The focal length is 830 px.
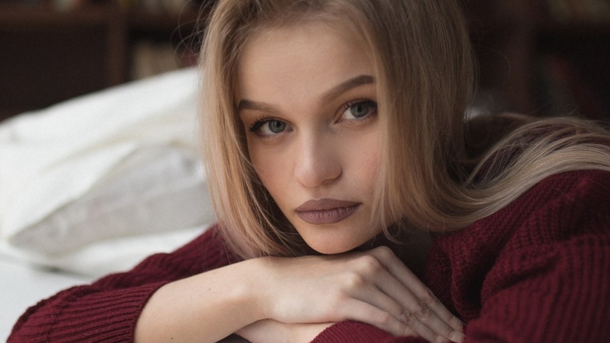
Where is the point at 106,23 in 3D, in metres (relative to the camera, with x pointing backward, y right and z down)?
(-2.89, -0.68, -0.50)

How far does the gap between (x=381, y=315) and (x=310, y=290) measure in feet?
0.27

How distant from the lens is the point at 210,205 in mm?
1367

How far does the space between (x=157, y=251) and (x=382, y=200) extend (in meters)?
0.59

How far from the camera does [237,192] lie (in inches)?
33.0

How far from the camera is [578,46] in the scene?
10.9 feet

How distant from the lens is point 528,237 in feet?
2.33

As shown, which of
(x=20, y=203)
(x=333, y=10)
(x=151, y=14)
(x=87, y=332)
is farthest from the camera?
(x=151, y=14)

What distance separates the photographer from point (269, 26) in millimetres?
768

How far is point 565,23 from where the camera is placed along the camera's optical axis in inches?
118

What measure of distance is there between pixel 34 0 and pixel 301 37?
7.64ft

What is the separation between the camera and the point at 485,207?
77 cm

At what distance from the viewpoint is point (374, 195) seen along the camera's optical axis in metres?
0.76

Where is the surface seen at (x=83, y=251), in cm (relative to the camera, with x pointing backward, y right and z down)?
(-132, -35, 13)

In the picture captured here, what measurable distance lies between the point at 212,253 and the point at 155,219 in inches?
13.9

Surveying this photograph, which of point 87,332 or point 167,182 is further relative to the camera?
point 167,182

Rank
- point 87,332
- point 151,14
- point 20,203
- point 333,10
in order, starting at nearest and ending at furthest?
point 333,10 → point 87,332 → point 20,203 → point 151,14

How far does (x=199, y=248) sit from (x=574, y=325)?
1.73 feet

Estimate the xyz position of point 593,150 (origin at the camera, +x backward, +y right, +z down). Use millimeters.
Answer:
(-767, 273, -20)

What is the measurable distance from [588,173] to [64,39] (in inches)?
104

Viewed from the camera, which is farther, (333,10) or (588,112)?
(588,112)

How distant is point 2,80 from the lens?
3.04 m

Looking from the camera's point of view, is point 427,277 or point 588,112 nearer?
point 427,277
